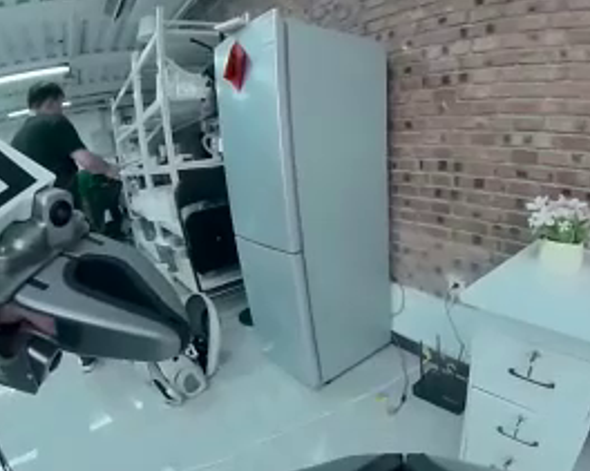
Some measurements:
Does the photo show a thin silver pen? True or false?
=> False
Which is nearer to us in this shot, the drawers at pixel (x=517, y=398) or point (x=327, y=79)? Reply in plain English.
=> Between point (x=327, y=79) and the drawers at pixel (x=517, y=398), the nearer to the camera turns out to be the drawers at pixel (x=517, y=398).
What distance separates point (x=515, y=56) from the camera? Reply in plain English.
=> By my estimate, point (x=515, y=56) is 1006 mm from the camera.
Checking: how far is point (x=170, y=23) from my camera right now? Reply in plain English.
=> The range from the camera to point (x=170, y=23) is 2207 mm.
